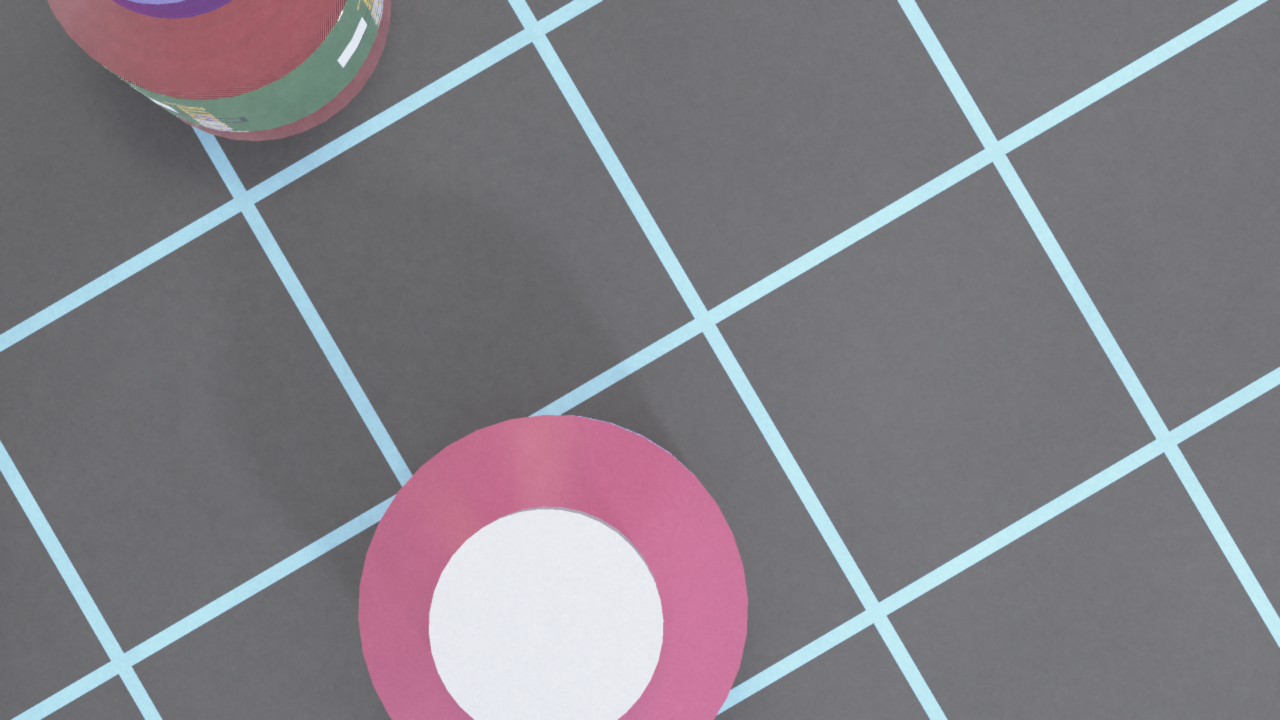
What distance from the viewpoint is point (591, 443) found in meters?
0.387

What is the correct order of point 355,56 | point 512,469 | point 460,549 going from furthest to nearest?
point 355,56 > point 512,469 > point 460,549

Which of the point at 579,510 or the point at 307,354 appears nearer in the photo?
the point at 579,510

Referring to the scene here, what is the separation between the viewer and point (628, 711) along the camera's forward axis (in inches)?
14.75

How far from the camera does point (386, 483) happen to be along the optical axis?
46.9 cm

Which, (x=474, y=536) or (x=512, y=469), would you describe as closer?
(x=474, y=536)

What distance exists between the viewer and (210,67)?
398 millimetres

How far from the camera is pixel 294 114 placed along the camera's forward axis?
449mm

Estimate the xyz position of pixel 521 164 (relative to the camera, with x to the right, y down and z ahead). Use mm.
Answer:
(-20, -33, 471)

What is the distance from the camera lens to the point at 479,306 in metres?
0.470

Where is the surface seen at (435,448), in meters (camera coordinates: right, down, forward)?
(-0.034, 0.015, 0.470)

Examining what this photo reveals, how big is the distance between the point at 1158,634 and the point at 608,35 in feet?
0.448

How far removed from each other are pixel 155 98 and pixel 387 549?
85mm

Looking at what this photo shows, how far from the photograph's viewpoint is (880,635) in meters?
0.469

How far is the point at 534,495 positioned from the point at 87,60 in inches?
5.57

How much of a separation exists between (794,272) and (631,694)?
0.130 meters

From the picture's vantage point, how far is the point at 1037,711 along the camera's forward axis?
469mm
